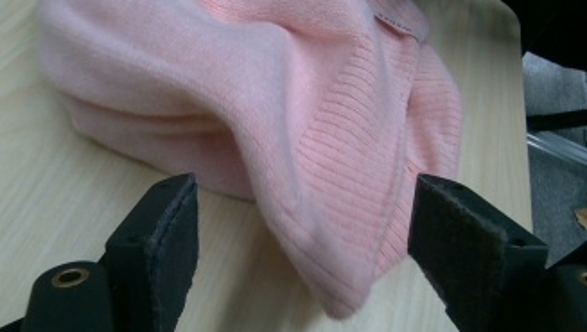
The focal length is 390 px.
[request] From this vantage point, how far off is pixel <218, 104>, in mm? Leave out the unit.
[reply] 127
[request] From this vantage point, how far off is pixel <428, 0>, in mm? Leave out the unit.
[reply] 302
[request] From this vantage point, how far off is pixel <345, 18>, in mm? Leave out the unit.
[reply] 171
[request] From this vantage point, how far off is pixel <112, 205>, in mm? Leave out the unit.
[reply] 151
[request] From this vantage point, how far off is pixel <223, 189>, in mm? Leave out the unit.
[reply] 165
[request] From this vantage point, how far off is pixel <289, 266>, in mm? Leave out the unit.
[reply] 158
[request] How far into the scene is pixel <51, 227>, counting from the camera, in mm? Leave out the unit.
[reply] 140
